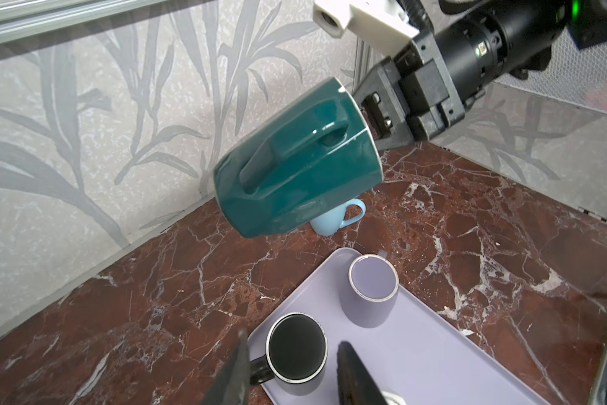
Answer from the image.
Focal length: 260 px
Measure the dark teal mug at (306, 163) for me, longest side.
A: 22.4 centimetres B: 45.0 centimetres C: 11.2 centimetres
C
I'm about to grab the dark teal mug at (306, 163). How wide is it?
A: 4.0 centimetres B: 12.1 centimetres C: 7.0 centimetres D: 2.3 centimetres
C
I want to know how far the dark teal mug at (306, 163) is from the teal handle at (322, 123).
A: 4.9 centimetres B: 1.4 centimetres C: 9.2 centimetres D: 2.6 centimetres
D
